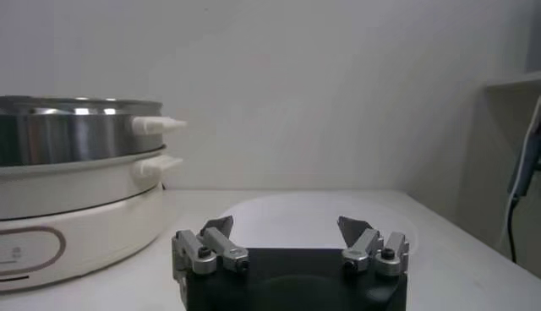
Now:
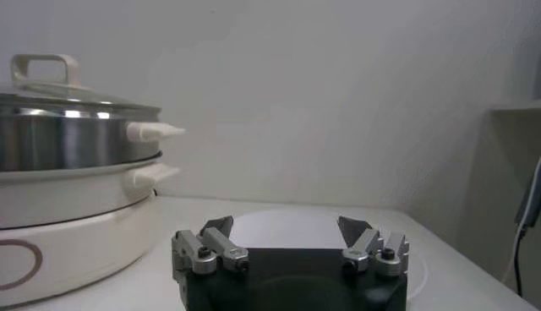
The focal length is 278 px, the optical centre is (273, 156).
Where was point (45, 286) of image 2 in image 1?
[69, 268]
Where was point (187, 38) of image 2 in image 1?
[182, 35]
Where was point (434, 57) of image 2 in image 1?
[424, 38]
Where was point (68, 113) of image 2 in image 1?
[77, 111]
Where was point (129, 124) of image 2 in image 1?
[134, 119]
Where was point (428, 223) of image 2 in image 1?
[427, 200]
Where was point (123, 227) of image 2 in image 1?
[135, 214]
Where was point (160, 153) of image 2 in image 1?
[164, 145]
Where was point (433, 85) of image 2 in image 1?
[425, 65]
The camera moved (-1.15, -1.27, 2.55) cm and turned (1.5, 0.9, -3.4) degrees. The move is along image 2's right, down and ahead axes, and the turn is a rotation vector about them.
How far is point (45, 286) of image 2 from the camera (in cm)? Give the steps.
In image 1: (69, 268)
Lens distortion: small
Corrected for the turn = (69, 268) rotated by (-1.5, -0.9, 3.4) degrees = (53, 265)
Disparity in y = 265 − 286 = -21 px
Pixels from centre = 265 − 156 = 109 px
Depth = (focal length × move down − pixels from centre × move ahead) / disparity = (278 × (-1.27) − 109 × 2.55) / (-21) = (-353.06 − 277.95) / (-21) = -631.01 / (-21) = 30.0 cm
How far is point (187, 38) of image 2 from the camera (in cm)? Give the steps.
In image 1: (182, 35)
Lens distortion: small
Corrected for the turn = (182, 35) rotated by (-1.5, -0.9, 3.4) degrees = (185, 38)
Disparity in x = 185 − 187 = -2 px, too small to triangulate
Depth by eye ≈ 67.3 cm
